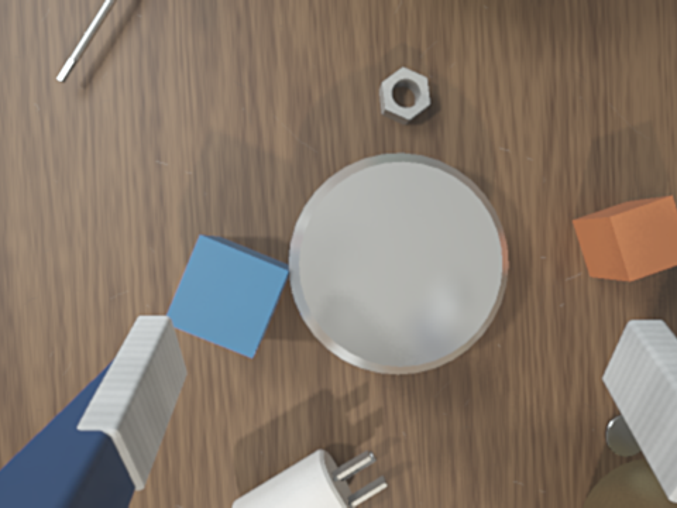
how far till the fingertips are even with the coin
Use a full sentence.
Along the tool axis, the coin sits beyond the tool tip by 2.1 in.
Is the charger at pixel x=313, y=484 left or right of the gripper, and by how much? Use a full sentence.
The left-right offset of the charger at pixel x=313, y=484 with respect to the end effector is 0.9 in to the left.
gap between jaw tips and the nut? Tell me briefly.
Straight-line range from the fingertips to the nut: 5.3 in.
